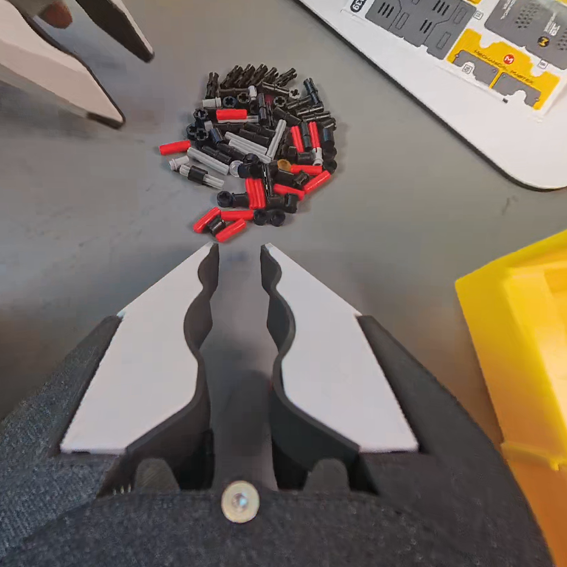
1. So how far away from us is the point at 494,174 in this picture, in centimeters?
~19.9 centimeters
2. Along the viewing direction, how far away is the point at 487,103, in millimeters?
~204 millimeters
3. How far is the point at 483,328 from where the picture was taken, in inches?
~5.4 inches
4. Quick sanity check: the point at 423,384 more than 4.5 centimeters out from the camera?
yep
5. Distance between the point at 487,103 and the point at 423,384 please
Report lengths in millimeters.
~192 millimeters
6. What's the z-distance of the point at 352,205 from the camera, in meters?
~0.182 meters
